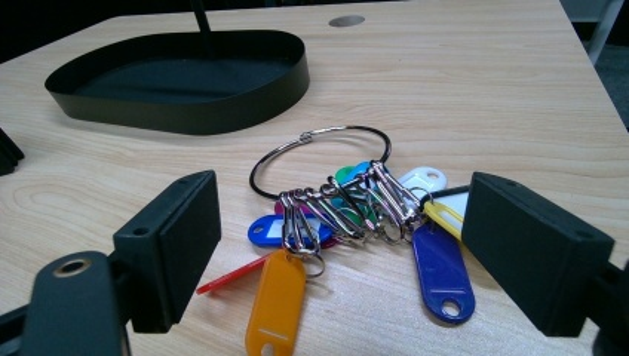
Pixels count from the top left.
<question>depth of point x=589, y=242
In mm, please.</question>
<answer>61</answer>
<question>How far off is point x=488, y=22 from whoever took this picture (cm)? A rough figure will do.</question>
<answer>36</answer>
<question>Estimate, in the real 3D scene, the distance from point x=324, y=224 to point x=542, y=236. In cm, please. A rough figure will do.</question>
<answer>10</answer>
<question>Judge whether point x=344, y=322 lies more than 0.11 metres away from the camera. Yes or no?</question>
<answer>yes</answer>
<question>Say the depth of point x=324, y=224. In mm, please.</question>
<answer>162</answer>
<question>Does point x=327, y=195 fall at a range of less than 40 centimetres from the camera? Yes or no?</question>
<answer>yes</answer>
